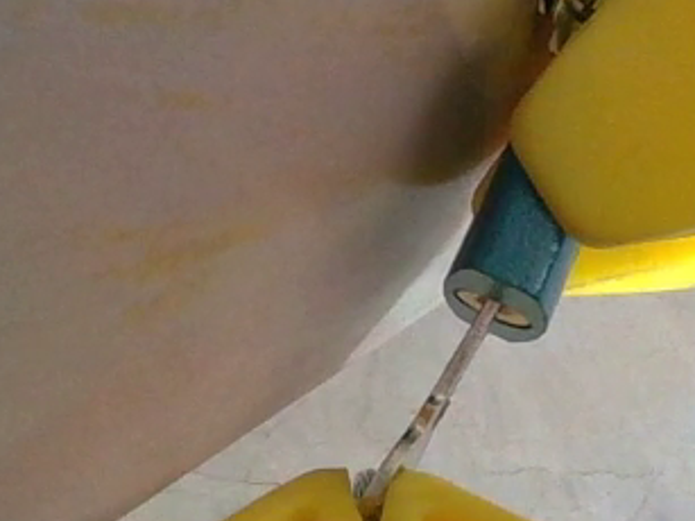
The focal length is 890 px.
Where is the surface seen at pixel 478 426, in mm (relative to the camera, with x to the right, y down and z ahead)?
(40, 50, 274)

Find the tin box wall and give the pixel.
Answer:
(64,53)

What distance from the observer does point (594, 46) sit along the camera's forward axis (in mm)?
71

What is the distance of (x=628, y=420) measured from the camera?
0.337 meters

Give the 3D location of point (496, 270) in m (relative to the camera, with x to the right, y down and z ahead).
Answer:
(0.014, 0.001, 0.085)

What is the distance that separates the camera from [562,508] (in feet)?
0.929

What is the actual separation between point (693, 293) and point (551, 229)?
0.384 m

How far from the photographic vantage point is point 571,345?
0.335 m

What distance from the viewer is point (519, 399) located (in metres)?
0.296

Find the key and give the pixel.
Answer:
[438,404]

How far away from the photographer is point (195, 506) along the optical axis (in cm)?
19.6

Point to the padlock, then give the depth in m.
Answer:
[512,261], 0.085 m

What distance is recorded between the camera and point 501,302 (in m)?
0.088

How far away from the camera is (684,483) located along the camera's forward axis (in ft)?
1.121
